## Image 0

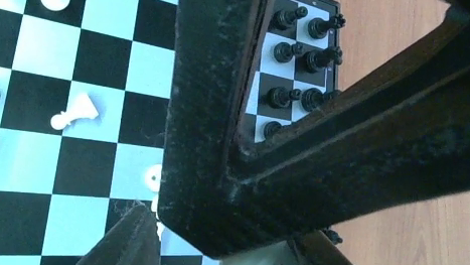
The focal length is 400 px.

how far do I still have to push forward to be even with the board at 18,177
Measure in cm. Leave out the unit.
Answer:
9.1
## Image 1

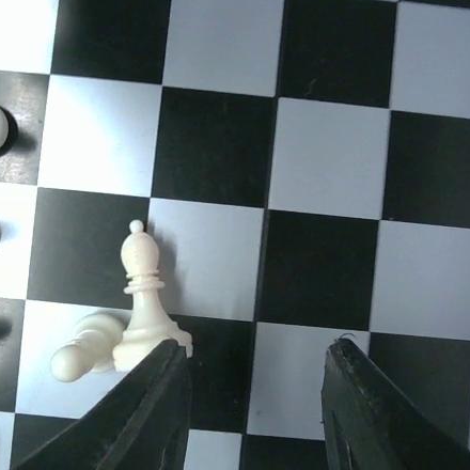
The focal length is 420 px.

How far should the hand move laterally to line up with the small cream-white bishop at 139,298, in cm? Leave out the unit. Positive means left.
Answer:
+3.0
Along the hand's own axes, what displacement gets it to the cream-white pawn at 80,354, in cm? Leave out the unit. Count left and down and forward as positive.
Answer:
[+4.0, -0.2, +0.0]
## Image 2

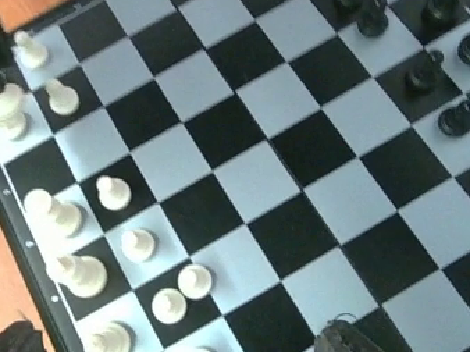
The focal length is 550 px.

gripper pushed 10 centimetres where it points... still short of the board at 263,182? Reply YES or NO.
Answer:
YES
